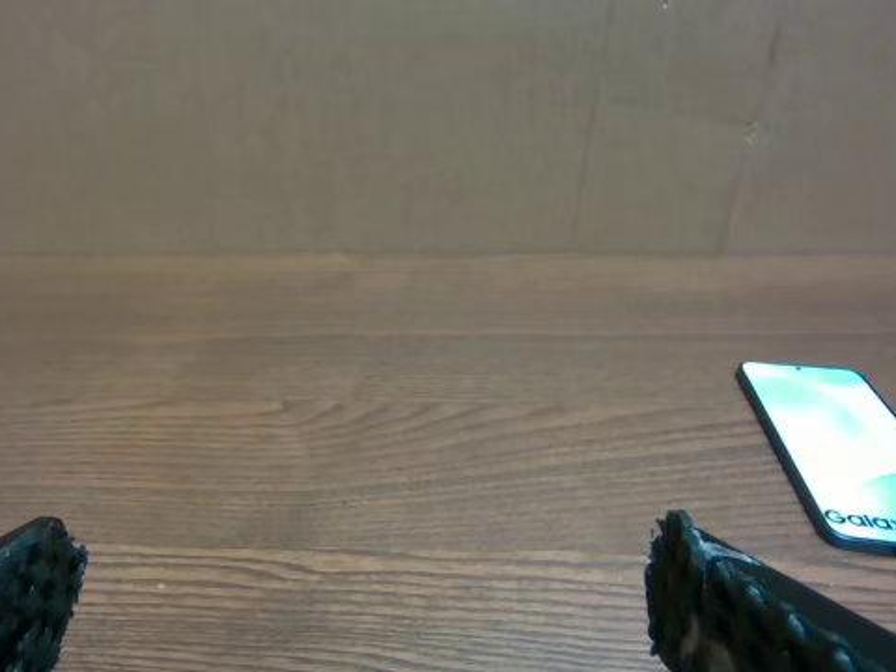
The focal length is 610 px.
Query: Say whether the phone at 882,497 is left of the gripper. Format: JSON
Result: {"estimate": false}
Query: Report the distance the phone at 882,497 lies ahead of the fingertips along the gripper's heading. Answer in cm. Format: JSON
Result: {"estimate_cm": 17.4}
